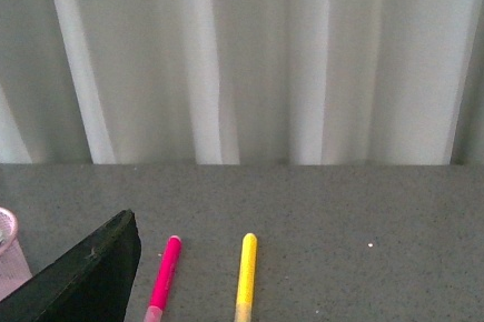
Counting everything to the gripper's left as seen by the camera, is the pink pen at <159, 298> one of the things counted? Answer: yes
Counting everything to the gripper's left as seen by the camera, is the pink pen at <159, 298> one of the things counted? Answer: yes
